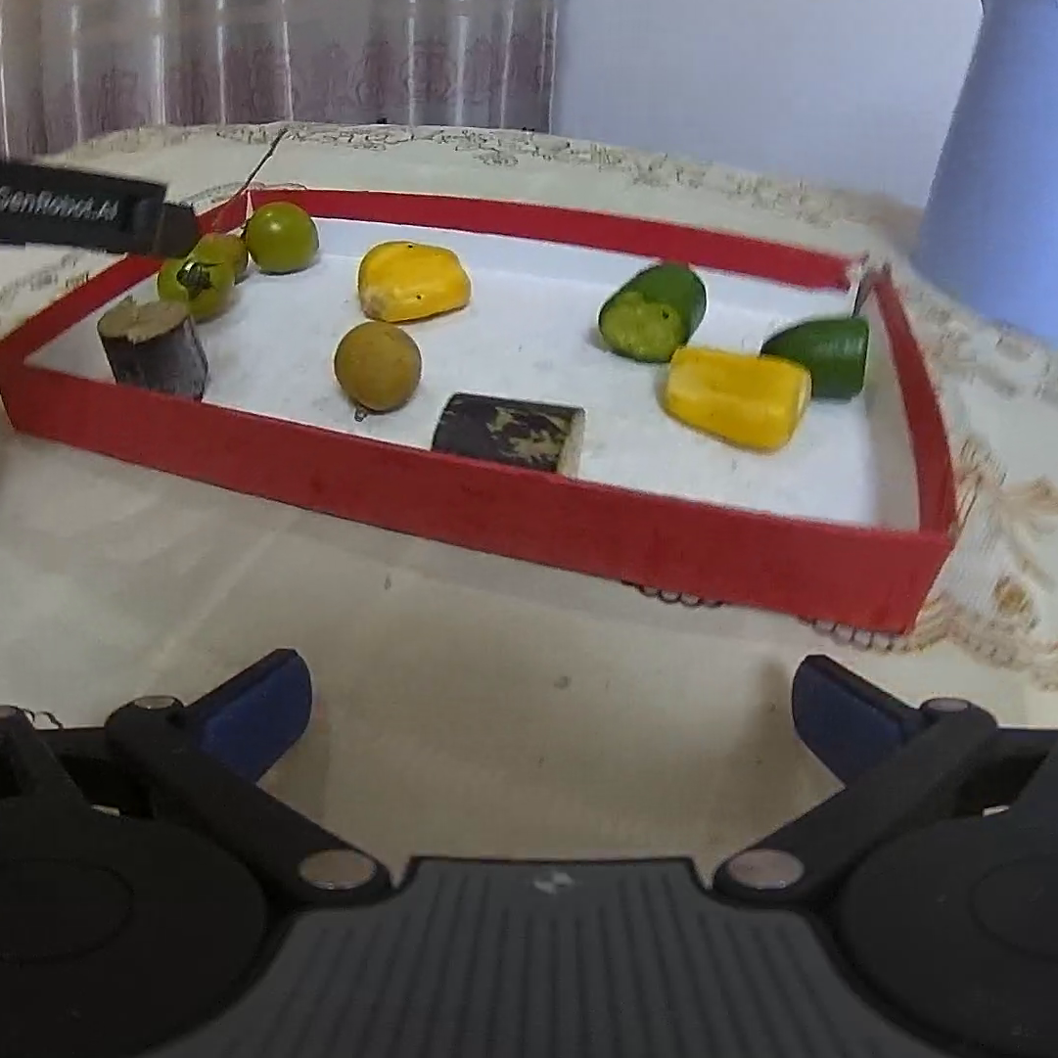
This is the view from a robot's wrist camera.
[request] The pale blue kettle stays put while the red-walled tray at (x=858, y=575) is moved to it. Is that move closer to the camera or farther from the camera?
[reply] farther
[request] Keeping the round yellow fruit at (x=375, y=358) where it is, which way must the red-walled tray at (x=858, y=575) be moved to reach it, right or left?
[reply] left
[request] If the gripper fingers can only open to 7 centimetres, is the round yellow fruit at (x=375, y=358) too wide to fit between them? (yes/no)
[reply] No
[request] In the photo, is the round yellow fruit at (x=375, y=358) right or left of the pale blue kettle?
[reply] left
[request] The round yellow fruit at (x=375, y=358) remains still. In the picture, must the red-walled tray at (x=858, y=575) travel down or up to get to it?
[reply] up
[request] In this photo, which way must the red-walled tray at (x=858, y=575) travel vertically to reach the pale blue kettle: up or down?
[reply] up
